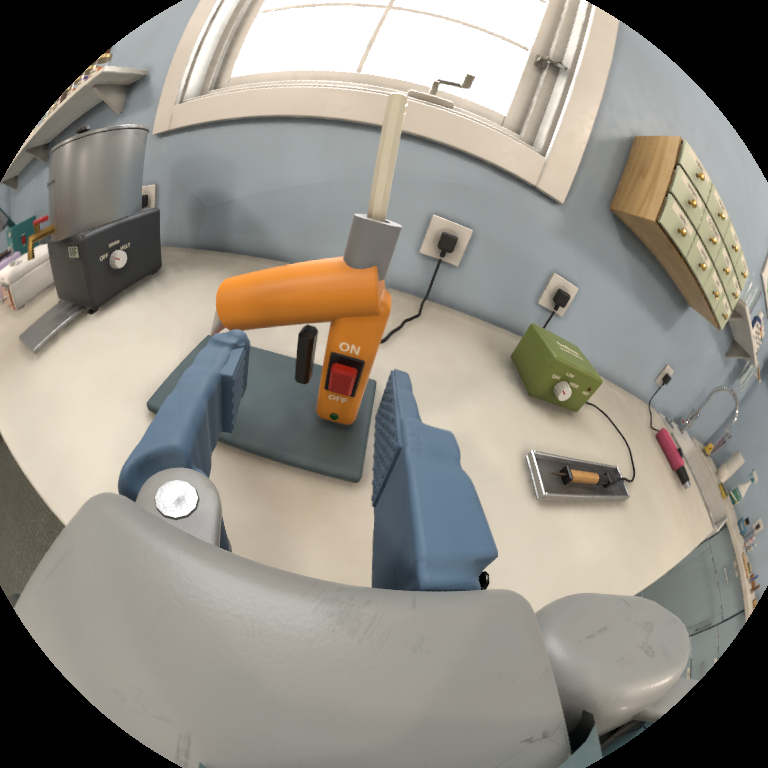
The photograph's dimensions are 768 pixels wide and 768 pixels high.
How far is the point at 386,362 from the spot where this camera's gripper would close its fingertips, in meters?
0.186

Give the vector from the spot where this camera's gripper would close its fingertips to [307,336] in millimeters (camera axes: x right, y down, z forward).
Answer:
(-52, -38, 29)

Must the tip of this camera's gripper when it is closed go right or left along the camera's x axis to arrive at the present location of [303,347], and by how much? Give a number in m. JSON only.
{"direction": "left", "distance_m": 0.056}

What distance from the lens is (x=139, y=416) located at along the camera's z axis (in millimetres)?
166

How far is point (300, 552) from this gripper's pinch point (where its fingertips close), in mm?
122

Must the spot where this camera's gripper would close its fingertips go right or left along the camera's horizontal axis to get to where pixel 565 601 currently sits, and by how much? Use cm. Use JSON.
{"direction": "right", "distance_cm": 4.2}

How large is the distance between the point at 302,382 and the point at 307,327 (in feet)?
0.152

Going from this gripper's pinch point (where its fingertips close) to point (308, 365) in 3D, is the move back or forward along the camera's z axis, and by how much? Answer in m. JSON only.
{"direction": "forward", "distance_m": 0.047}

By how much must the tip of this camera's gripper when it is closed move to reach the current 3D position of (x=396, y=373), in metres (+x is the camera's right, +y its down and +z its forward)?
(0.007, -0.011, -0.013)

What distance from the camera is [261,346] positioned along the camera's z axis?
0.932ft

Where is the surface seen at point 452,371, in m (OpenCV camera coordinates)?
(0.096, -0.018, 0.357)

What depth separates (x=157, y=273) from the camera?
0.347m

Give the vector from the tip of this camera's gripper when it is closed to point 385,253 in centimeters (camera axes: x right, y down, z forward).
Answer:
(0.2, -7.7, -1.4)

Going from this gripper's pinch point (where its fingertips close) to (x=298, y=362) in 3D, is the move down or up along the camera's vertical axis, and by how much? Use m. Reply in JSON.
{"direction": "up", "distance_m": 0.021}

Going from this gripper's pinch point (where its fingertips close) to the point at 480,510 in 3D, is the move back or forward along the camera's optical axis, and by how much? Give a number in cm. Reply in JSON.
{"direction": "back", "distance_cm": 8.8}

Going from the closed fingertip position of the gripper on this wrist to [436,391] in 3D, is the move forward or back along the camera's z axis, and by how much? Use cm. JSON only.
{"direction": "forward", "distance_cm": 16.9}

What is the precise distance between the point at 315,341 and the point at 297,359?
0.065 ft

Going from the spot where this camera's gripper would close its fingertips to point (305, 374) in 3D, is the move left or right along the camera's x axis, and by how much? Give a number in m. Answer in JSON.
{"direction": "left", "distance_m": 0.059}

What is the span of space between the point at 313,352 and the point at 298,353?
12mm

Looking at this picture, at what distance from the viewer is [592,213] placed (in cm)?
34.5
